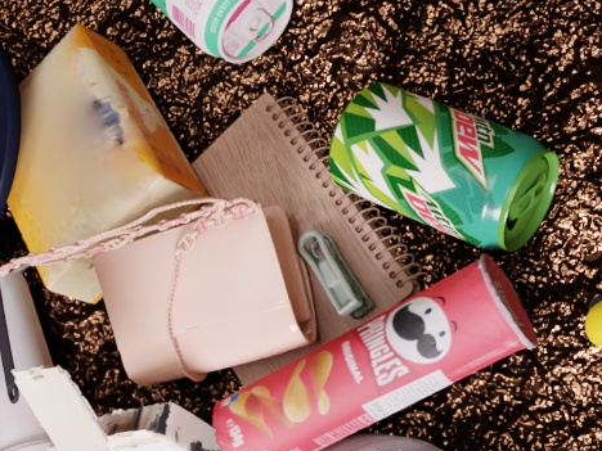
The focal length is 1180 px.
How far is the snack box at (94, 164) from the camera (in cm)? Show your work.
Edge pixels: (77, 25), (94, 301)
Physical span ≈ 23.7 cm
Span in pixels = √((94 - 77)² + (301 - 25)²) = 277 px
Depth = focal length · physical span / span in pixels = 1180 · 23.7 / 277 = 101.0 cm
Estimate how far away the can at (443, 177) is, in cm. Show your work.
Edge pixels: (337, 122), (549, 209)
Physical span ≈ 16.3 cm
Span in pixels = √((549 - 337)² + (209 - 122)²) = 229 px
Depth = focal length · physical span / span in pixels = 1180 · 16.3 / 229 = 84.0 cm
